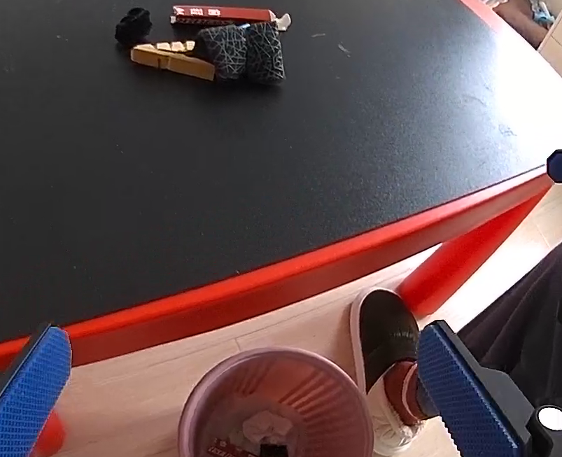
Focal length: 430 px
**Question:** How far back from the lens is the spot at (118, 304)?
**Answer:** Seen from the camera, the spot at (118, 304) lies at a depth of 18.7 cm.

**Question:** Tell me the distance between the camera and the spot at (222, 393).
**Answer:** The camera depth at the spot at (222, 393) is 53.0 cm.

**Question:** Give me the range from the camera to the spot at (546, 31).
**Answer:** From the viewpoint of this photo, the spot at (546, 31) is 151.4 cm away.

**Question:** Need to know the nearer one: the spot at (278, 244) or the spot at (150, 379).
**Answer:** In the depth comparison of the spot at (278, 244) and the spot at (150, 379), the closer one is the spot at (278, 244).

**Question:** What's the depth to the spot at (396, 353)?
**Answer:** The camera sees the spot at (396, 353) at a depth of 62.6 cm.

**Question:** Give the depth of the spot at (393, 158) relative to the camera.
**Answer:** The spot at (393, 158) has a depth from the camera of 27.6 cm.

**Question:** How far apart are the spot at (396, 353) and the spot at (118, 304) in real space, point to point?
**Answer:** The direct distance between the spot at (396, 353) and the spot at (118, 304) works out to 53.0 cm.

